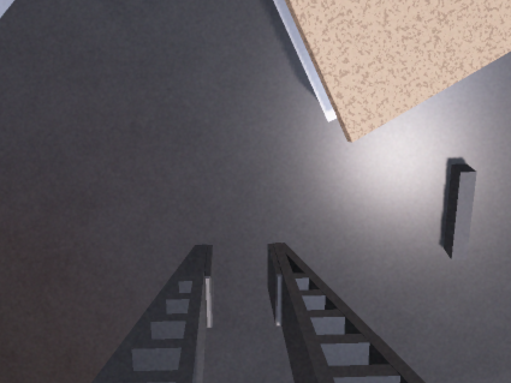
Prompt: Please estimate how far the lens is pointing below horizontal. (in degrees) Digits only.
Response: 66

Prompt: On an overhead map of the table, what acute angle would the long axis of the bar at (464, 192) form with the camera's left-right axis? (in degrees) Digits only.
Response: 86

